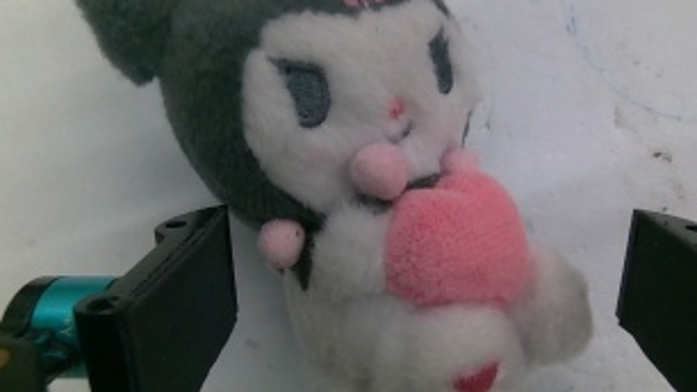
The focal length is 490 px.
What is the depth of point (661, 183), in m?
0.13
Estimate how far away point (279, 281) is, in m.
0.13
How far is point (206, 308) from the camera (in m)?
0.09
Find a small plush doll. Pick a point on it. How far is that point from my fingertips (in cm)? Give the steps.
Where the fingertips would meet: pixel (423, 237), depth ≈ 11.2 cm
Small plush doll: pixel (292, 33), depth ≈ 8.1 cm
Forward = object depth - fingertip depth = 8.1 - 11.2 = -3.1 cm
Right of the fingertips ≈ -2.4 cm
Down from the fingertips ≈ -3.5 cm
Distance = √(forward² + right² + down²) = √((-3.1)² + (-2.4)² + (-3.5)²) = 5.3 cm
